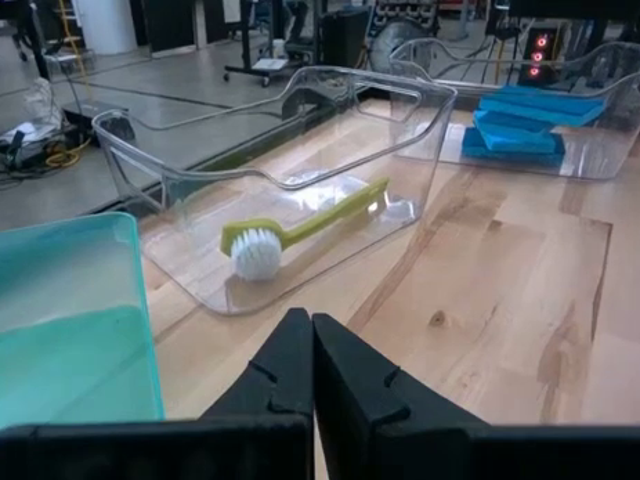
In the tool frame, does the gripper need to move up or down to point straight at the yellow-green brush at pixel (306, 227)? Down.
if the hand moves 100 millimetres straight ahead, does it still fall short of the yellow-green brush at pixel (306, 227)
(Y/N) Y.
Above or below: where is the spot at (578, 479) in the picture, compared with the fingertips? Below.
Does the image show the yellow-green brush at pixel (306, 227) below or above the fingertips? Above.
